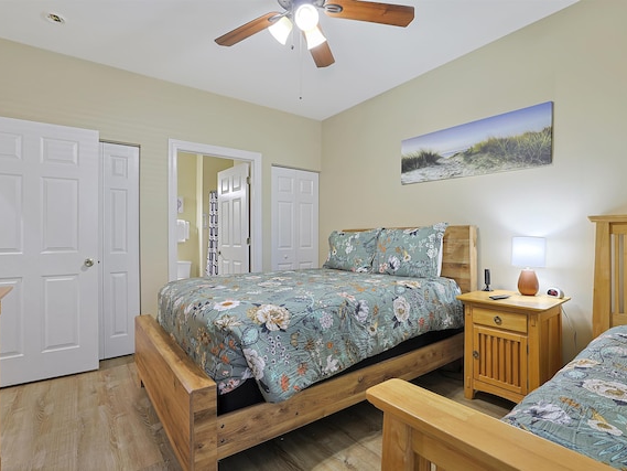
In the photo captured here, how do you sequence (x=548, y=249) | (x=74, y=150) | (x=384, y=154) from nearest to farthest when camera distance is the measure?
1. (x=548, y=249)
2. (x=74, y=150)
3. (x=384, y=154)

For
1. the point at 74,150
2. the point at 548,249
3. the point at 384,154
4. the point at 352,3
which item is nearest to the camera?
the point at 352,3

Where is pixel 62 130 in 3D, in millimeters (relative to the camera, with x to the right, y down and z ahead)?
(-2105, -879, 2870)

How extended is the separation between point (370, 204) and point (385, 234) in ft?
2.76

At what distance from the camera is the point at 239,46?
2.87 meters

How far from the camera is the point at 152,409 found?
2.25m

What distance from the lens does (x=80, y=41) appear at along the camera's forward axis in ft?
9.21

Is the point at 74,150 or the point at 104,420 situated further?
the point at 74,150

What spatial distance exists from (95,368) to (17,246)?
3.88 ft

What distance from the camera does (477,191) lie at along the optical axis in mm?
2882

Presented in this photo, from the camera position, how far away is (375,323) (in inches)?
79.5

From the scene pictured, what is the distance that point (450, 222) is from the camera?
10.2 ft

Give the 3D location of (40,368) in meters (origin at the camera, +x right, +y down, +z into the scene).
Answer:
(-2.19, 1.07, 2.75)

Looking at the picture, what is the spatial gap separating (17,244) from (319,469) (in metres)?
2.81

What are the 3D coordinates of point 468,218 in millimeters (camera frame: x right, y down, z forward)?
(1386, -147, 2947)

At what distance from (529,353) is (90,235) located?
3.49 m

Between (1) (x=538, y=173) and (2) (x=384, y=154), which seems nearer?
(1) (x=538, y=173)

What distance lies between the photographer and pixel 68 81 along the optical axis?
119 inches

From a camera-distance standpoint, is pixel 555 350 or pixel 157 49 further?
pixel 157 49

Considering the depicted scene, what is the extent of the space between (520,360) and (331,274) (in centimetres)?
154

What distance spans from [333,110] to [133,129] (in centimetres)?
229

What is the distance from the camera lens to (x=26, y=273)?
8.96ft

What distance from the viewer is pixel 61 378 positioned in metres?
2.79
